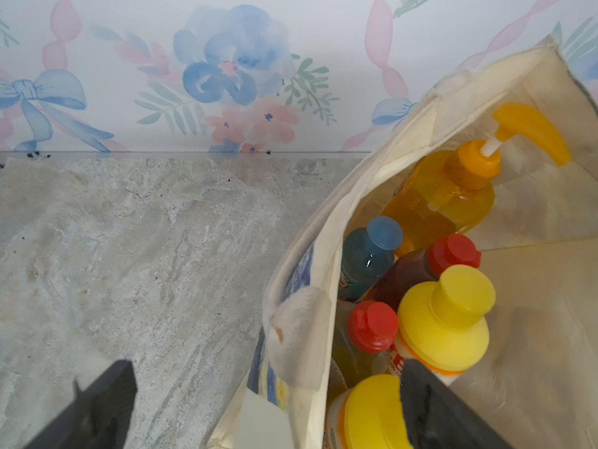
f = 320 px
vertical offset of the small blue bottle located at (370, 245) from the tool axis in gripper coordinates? The gripper's vertical error to the small blue bottle located at (370, 245), expressed in its own frame, is 7.8 centimetres down.
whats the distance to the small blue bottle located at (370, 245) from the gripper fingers About 20.8 centimetres from the small blue bottle located at (370, 245).
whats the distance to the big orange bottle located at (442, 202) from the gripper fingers About 24.1 centimetres from the big orange bottle located at (442, 202).
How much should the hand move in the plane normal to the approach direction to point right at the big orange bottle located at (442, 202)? In the gripper's frame, pointing the fingers straight at the big orange bottle located at (442, 202) calls for a shift of 15.3 centimetres right and 4.4 centimetres down.
